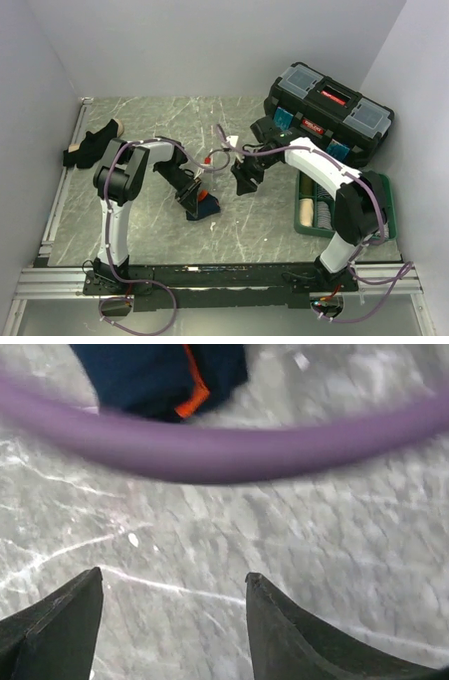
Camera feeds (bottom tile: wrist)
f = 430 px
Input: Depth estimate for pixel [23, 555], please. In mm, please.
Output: approximately 291 millimetres
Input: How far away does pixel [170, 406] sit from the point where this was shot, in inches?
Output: approximately 8.5 inches
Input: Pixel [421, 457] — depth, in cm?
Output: approximately 23.0 centimetres
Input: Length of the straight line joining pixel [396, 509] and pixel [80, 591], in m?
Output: approximately 0.178 metres
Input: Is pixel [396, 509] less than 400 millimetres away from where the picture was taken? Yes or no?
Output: yes
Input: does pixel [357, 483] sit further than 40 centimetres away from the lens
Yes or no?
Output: no
